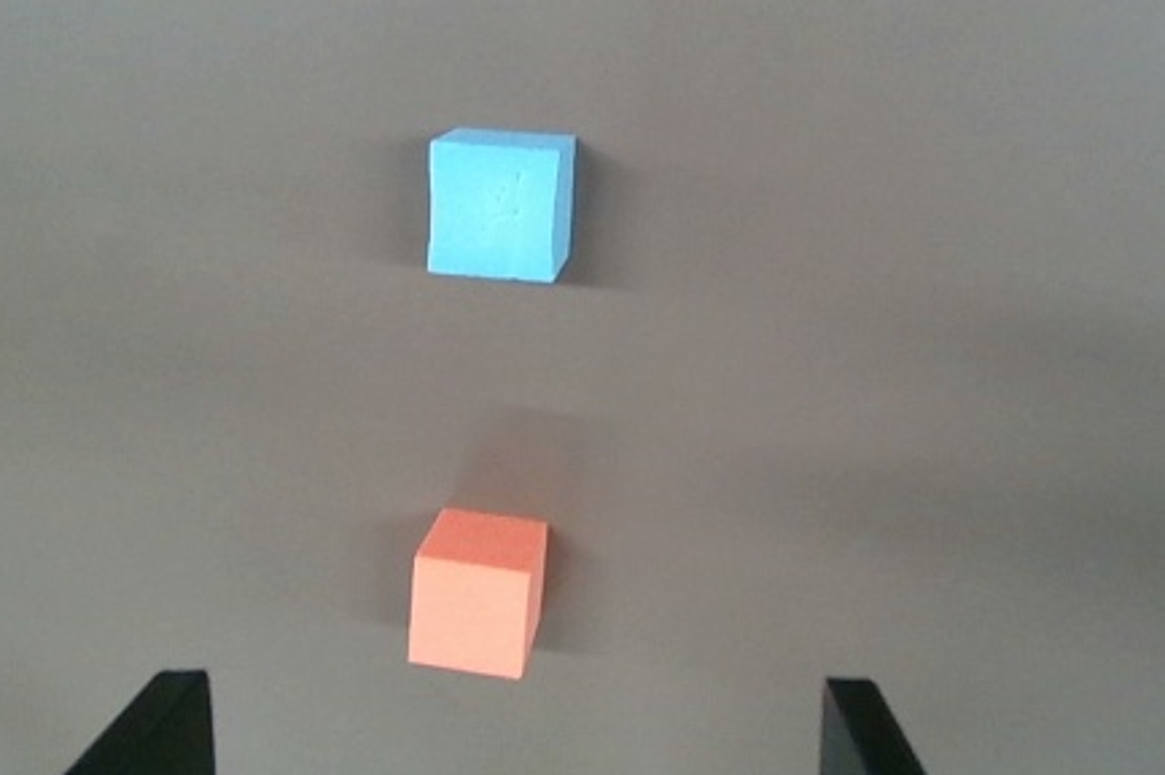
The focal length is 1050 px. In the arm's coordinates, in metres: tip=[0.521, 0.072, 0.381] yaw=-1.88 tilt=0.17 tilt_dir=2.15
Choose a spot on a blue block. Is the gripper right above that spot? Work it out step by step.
Blue block: at (496, 184)
Where the gripper would land: (648, 254)
Gap right in the image ≈ -0.064 m
Gap up in the image ≈ 0.044 m
Image right, in the arm's axes = (cos(yaw), sin(yaw)) = (cos(-1.88), sin(-1.88)) = (-0.304, -0.953)
Image up, in the arm's axes = (-sin(yaw), cos(yaw)) = (0.953, -0.304)
Move = gap right · image right + gap up · image up = -0.064 · (-0.304, -0.953) + 0.044 · (0.953, -0.304) = (0.061, 0.048) m
New position = tip + move = (0.521, 0.072) + (0.061, 0.048) = (0.582, 0.120) m
Distance to move = √(0.061² + 0.048²) = 0.078 m
Lined up (within 0.02 m)? 0.078 ≥ 0.02, so no
